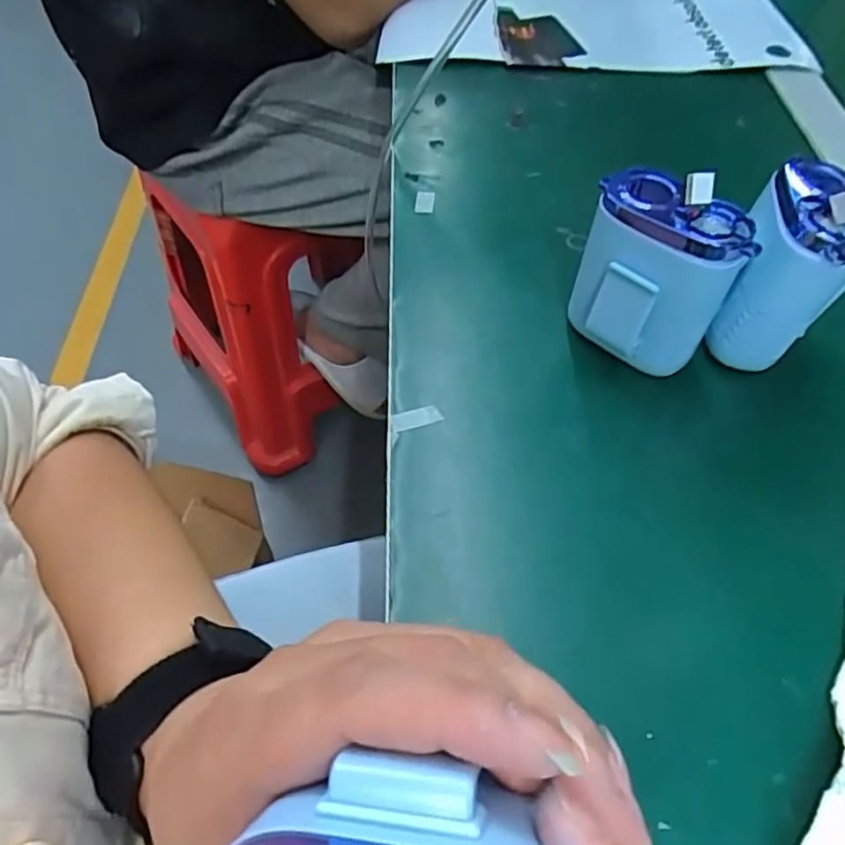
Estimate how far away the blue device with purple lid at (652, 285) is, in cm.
31.3
